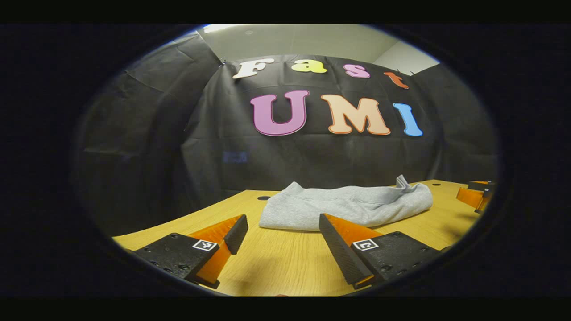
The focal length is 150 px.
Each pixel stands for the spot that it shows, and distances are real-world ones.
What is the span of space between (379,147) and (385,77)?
0.623m

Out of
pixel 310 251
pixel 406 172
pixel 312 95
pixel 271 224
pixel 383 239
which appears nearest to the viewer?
pixel 383 239

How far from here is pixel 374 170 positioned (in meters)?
0.623

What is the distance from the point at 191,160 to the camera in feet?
2.251

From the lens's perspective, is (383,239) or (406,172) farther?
(406,172)

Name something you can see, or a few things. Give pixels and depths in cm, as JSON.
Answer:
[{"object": "wooden worktop", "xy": [285, 262], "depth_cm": 15.8}]

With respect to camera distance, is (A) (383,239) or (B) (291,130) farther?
(B) (291,130)

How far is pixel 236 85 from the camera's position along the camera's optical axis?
2.428ft

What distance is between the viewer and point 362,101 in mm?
655

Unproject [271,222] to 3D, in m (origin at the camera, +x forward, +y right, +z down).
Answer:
(0.271, -0.031, 0.136)

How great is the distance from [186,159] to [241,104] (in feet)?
1.592

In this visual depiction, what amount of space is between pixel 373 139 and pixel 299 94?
497mm

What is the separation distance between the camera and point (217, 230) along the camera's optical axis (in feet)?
0.313

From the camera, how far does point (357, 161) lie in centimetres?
65.5

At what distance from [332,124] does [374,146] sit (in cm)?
26.0

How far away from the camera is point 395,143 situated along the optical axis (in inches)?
23.01

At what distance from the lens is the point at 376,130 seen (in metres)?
0.623

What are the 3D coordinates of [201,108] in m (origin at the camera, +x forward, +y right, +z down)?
(0.704, -0.530, -0.401)
